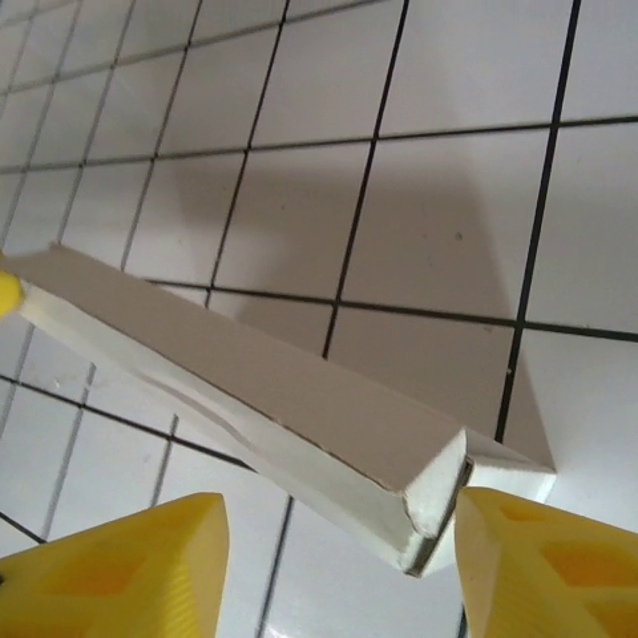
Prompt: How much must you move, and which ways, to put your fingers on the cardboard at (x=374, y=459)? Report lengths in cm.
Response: right: 0.7 centimetres, up: 0.1 centimetres, forward: 1.4 centimetres

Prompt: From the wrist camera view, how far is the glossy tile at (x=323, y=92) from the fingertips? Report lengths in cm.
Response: 30.6 centimetres

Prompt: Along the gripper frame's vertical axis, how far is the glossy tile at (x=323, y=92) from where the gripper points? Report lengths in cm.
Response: up: 5.6 centimetres

